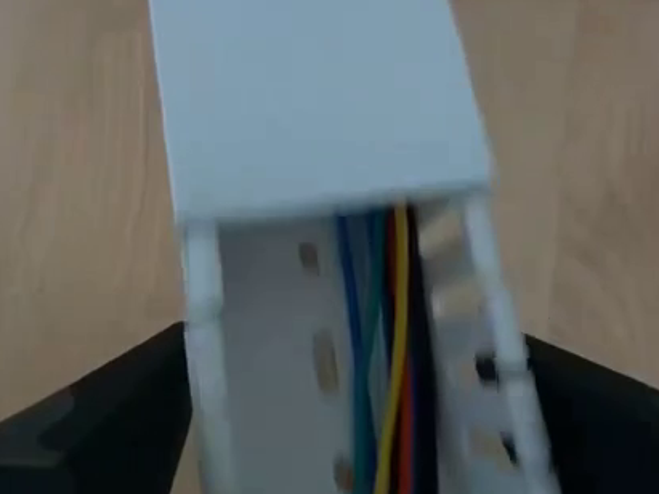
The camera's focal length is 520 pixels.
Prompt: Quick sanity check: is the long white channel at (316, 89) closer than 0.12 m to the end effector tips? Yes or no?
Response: yes

